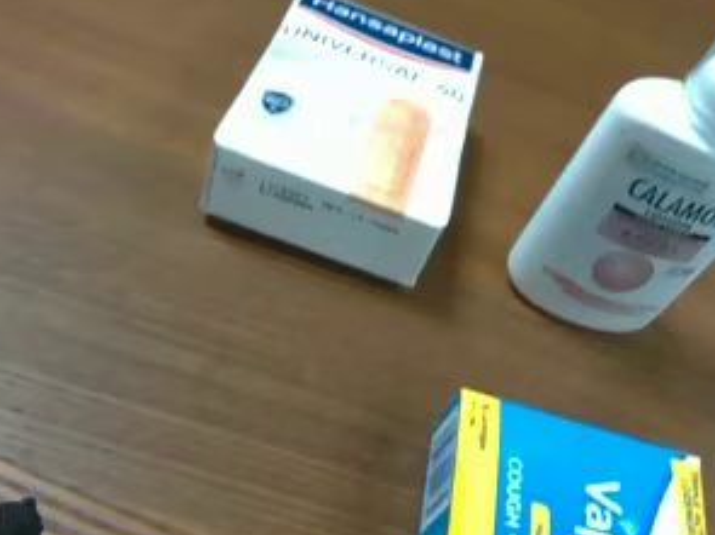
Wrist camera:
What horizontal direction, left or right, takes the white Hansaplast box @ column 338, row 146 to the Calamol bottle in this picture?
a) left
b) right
b
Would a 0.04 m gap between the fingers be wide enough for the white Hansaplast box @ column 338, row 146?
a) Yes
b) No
b
